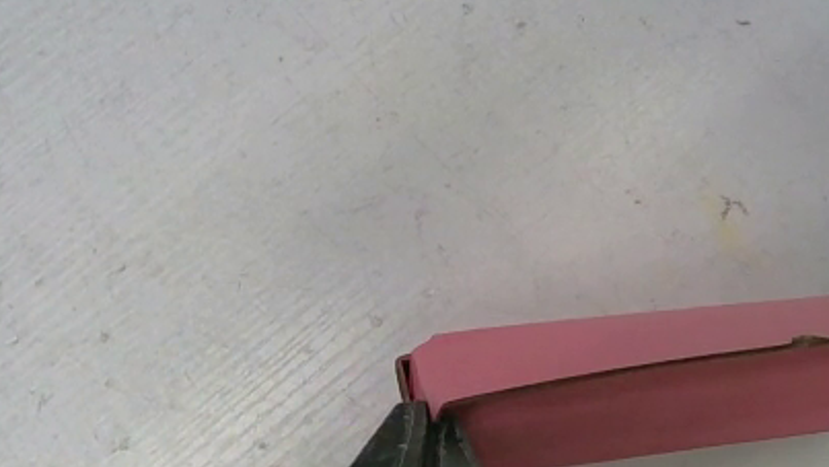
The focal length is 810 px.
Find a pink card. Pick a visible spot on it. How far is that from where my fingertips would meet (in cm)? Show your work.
Where the fingertips would meet: at (427, 429), depth ≈ 14.9 cm
Pink card: at (556, 393), depth ≈ 15.0 cm
Ahead = object depth - fingertip depth = 15.0 - 14.9 = 0.1 cm
Right of the fingertips ≈ 2.4 cm
Down from the fingertips ≈ -0.6 cm
Straight-line distance = sqrt(ahead^2 + right^2 + down^2) = sqrt(0.1^2 + 2.4^2 + (-0.6)^2) = 2.5 cm
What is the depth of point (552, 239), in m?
0.24
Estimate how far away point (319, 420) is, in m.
0.23
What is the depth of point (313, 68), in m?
0.24
